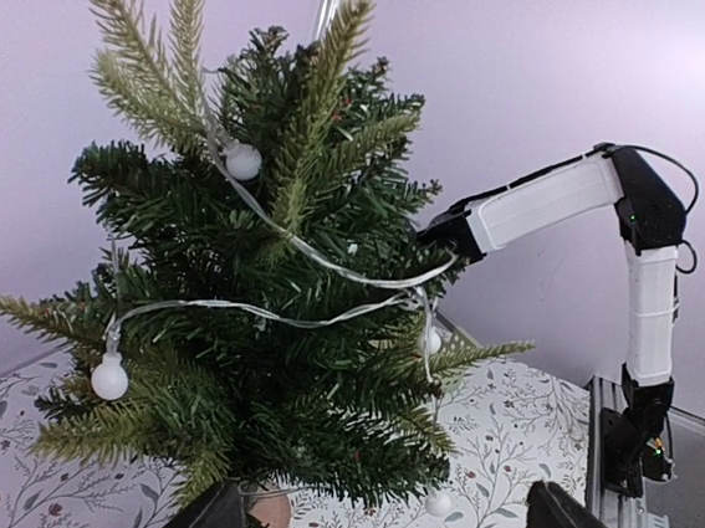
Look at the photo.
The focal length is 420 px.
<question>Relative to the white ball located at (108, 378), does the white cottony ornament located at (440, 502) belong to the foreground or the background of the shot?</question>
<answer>The background</answer>
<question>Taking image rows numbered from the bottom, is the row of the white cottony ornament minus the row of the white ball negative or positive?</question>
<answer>Negative</answer>
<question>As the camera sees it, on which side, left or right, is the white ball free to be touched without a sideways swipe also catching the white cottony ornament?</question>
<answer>Left</answer>
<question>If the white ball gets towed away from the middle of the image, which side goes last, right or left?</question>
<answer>Right</answer>
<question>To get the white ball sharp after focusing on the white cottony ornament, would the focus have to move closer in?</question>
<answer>Yes</answer>
